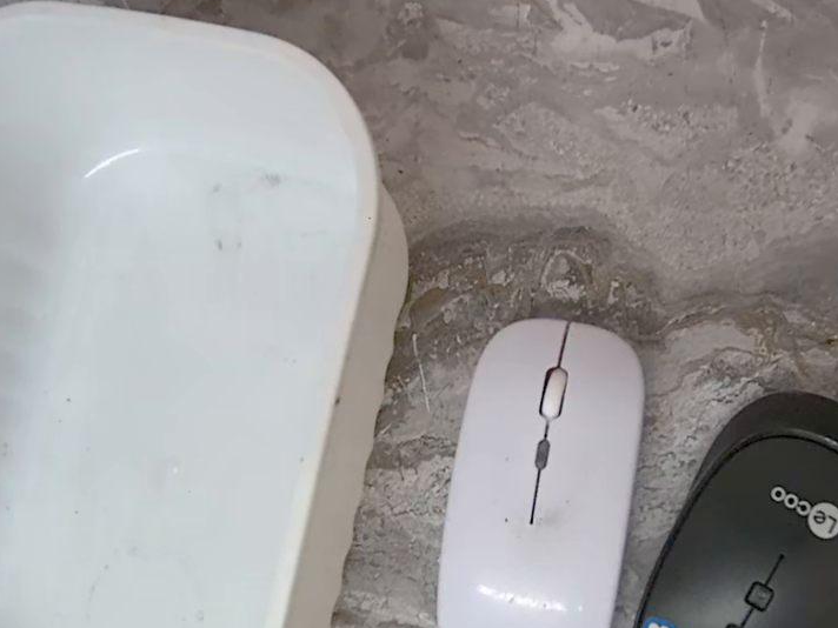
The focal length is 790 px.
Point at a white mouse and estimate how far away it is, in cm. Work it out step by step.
Pixel: (552, 415)
Endpoints: (450, 492), (628, 521)
Span in pixels = sqrt((628 - 450)**2 + (521 - 492)**2) = 180 px
Physical span ~ 5.6 cm
Distance = focal length * physical span / span in pixels = 790 * 5.6 / 180 = 24.6 cm
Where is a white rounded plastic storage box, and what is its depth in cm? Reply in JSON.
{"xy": [66, 547], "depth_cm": 29.2}
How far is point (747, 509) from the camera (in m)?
0.228
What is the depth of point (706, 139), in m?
0.269
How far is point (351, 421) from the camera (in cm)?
23.5
